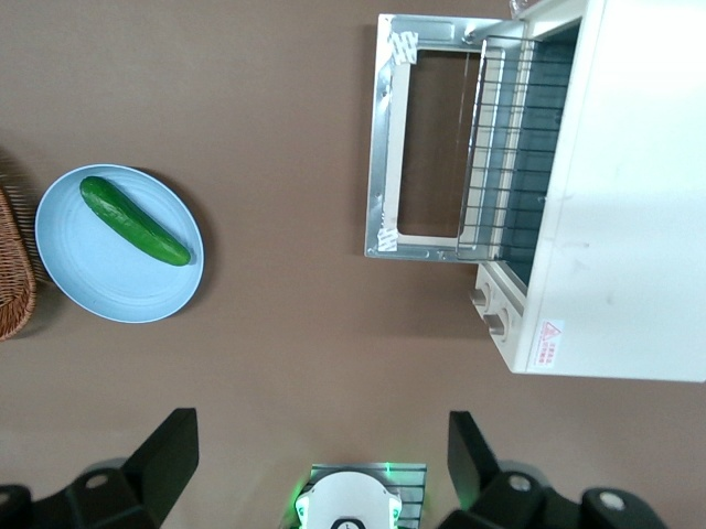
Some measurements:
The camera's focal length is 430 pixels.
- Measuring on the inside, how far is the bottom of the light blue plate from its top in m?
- about 0.019 m
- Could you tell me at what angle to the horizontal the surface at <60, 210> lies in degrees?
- about 27 degrees
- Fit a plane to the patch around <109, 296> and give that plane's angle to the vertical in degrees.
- about 69 degrees
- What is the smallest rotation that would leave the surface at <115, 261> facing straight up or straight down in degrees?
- about 1 degree
